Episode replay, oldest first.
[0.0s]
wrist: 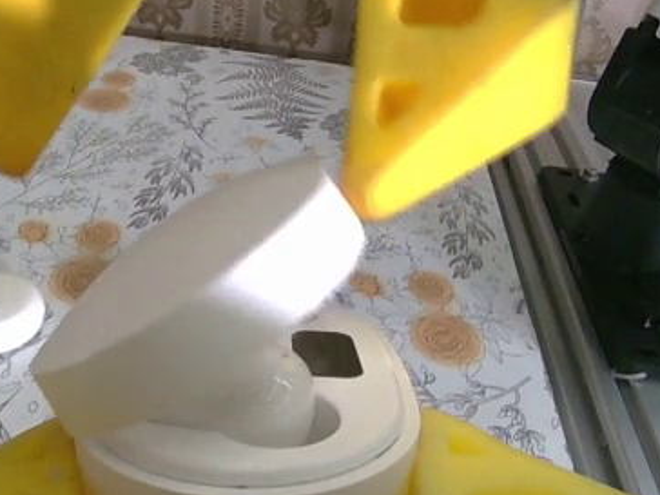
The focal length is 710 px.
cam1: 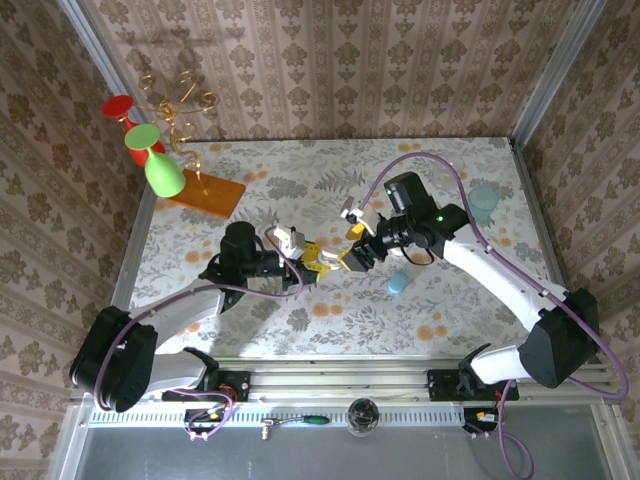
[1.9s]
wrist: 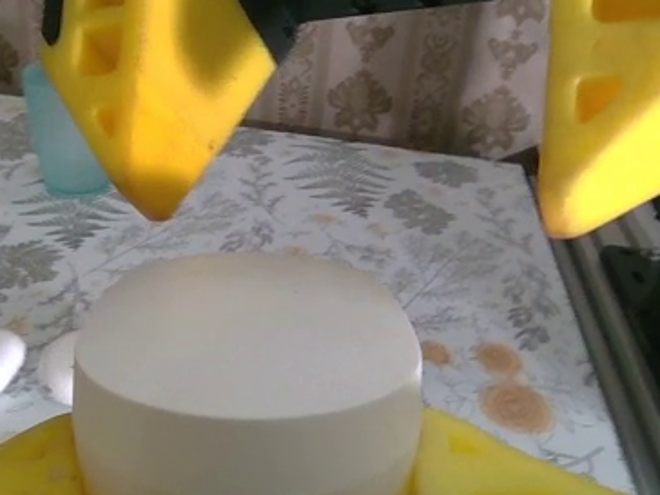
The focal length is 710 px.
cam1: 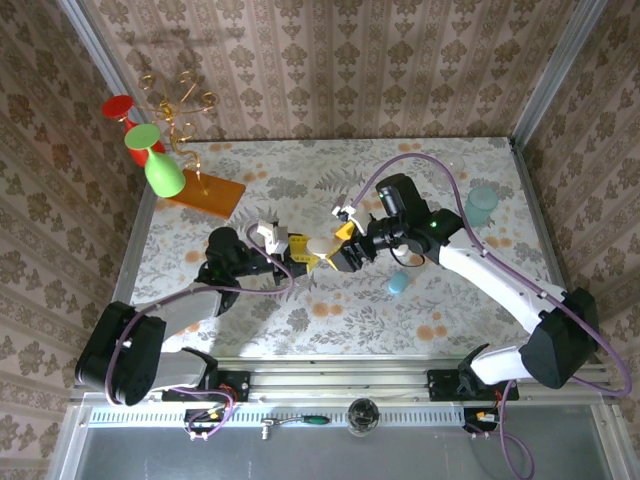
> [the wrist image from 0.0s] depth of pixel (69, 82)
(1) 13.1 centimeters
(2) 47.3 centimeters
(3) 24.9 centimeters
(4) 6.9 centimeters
(1)
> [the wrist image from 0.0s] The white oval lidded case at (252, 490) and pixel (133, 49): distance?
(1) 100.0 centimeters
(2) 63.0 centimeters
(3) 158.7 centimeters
(2)
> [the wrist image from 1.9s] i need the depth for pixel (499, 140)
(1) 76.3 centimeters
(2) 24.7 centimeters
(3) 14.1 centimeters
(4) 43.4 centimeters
(1)
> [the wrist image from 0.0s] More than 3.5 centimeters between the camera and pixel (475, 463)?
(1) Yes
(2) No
(1)
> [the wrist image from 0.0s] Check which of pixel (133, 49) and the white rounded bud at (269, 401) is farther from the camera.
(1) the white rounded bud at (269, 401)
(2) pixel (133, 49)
(2)
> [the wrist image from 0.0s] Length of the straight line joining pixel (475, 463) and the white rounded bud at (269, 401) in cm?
2.4 centimeters
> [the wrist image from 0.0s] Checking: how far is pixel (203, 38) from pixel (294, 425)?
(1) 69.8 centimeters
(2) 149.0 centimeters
(1)
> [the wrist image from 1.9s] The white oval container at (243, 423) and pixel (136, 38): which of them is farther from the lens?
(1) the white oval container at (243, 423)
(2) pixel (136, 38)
(2)
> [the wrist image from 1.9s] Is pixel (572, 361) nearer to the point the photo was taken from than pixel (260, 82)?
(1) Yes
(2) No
(2)
